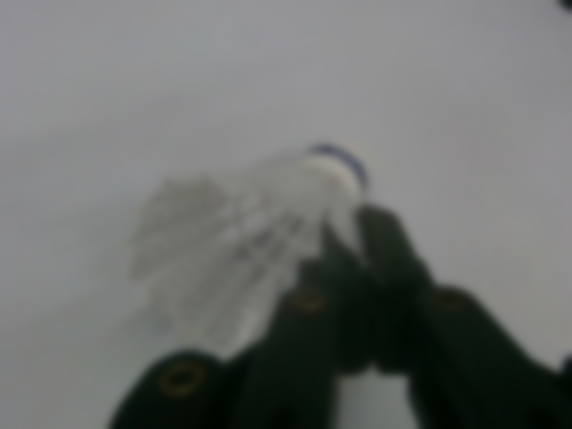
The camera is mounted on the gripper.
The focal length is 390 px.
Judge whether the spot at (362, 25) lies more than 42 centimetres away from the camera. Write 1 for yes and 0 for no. 0
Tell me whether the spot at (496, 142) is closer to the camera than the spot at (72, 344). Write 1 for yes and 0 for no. 0
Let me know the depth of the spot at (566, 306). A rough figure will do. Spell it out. Fifteen centimetres.
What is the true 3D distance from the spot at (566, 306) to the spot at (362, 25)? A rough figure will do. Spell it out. Eighteen centimetres.
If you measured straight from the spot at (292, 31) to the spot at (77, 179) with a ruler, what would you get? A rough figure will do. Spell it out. Thirteen centimetres.
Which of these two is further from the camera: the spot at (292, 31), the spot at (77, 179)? The spot at (292, 31).
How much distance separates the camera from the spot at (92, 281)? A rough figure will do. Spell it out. Twelve centimetres.
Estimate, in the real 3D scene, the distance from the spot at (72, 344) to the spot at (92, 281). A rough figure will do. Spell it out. Two centimetres.
